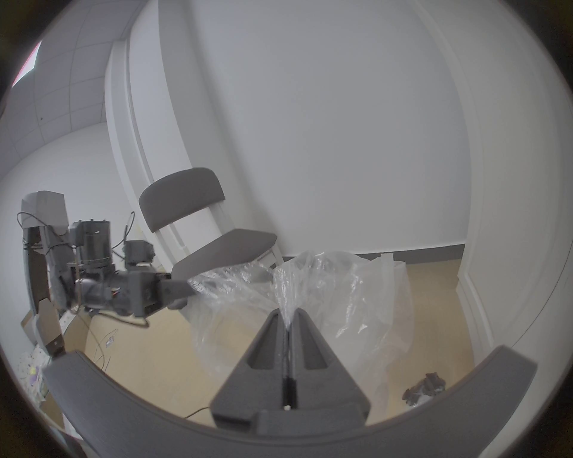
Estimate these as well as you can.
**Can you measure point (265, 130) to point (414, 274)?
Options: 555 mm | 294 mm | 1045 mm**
1045 mm

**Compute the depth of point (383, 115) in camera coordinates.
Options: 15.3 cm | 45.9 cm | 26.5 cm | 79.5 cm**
45.9 cm

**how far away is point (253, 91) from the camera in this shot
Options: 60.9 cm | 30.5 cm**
60.9 cm

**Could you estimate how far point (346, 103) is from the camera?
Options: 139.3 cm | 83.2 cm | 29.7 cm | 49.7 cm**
49.7 cm

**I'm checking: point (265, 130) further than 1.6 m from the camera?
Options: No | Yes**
No

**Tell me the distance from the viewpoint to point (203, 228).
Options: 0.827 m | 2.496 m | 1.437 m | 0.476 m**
0.827 m

